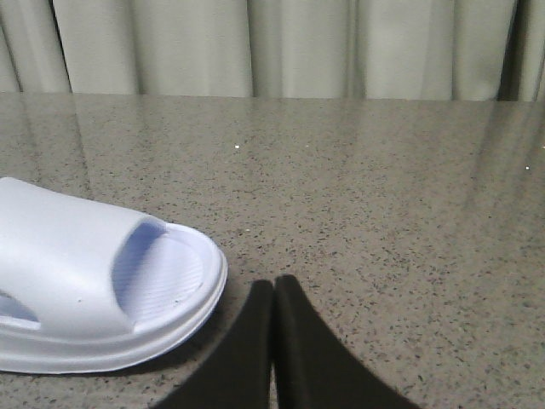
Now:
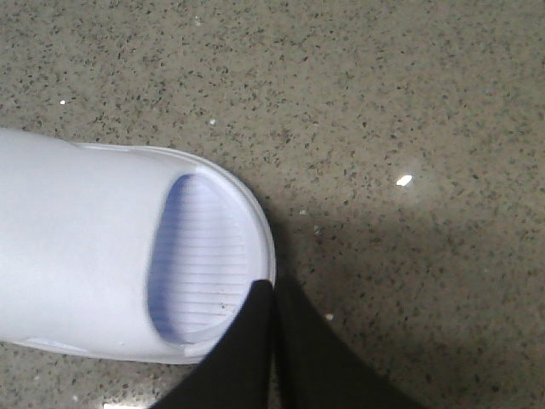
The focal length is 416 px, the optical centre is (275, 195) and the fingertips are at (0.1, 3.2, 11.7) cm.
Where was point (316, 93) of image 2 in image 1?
[262, 212]
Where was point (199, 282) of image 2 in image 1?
[157, 292]
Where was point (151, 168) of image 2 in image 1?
[128, 212]
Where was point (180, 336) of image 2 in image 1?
[133, 318]
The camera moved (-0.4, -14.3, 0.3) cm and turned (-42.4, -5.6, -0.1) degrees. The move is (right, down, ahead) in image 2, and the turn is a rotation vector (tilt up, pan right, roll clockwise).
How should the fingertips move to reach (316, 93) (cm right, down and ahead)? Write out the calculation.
Same point in image 1: (262, 212)
Lens distortion: small
With the camera's turn undone = (262, 212) rotated by (42.4, 5.6, 0.1) degrees = (308, -156)
Disparity in y = -156 − 93 = -249 px
Pixels from centre = -156 − 195 = -351 px
Depth = (focal length × move down − pixels from centre × move ahead) / disparity = (416 × (-14.3) − (-351) × 0.3) / (-249) = (-5948.8 − (-105.3)) / (-249) = -5843.5 / (-249) = 23.5 cm
Right of the camera = (x − centre x) × depth / focal length = (316 − 275) × 23.5 / 416 = 2.3 cm
Down from the camera = (y − centre y) × depth / focal length = (93 − 195) × 23.5 / 416 = -5.8 cm
Offset = (right, down, depth) − fingertips = (2.3, -5.8, 23.5) − (0.1, 3.2, 11.7) = (2.2, -9.0, 11.8) cm
If I closed now, would that point be between the fingertips? no
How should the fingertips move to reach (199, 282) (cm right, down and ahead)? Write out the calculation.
Same point in image 1: (157, 292)
Lens distortion: small
With the camera's turn undone = (157, 292) rotated by (42.4, 5.6, 0.1) degrees = (191, -37)
Disparity in y = -37 − 282 = -319 px
Pixels from centre = -37 − 195 = -232 px
Depth = (focal length × move down − pixels from centre × move ahead) / disparity = (416 × (-14.3) − (-232) × 0.3) / (-319) = (-5948.8 − (-69.6)) / (-319) = -5879.2 / (-319) = 18.4 cm
Right of the camera = (x − centre x) × depth / focal length = (199 − 275) × 18.4 / 416 = -3.4 cm
Down from the camera = (y − centre y) × depth / focal length = (282 − 195) × 18.4 / 416 = 3.8 cm
Offset = (right, down, depth) − fingertips = (-3.4, 3.8, 18.4) − (0.1, 3.2, 11.7) = (-3.5, 0.6, 6.7) cm
If I closed now, would that point be between the fingertips? no
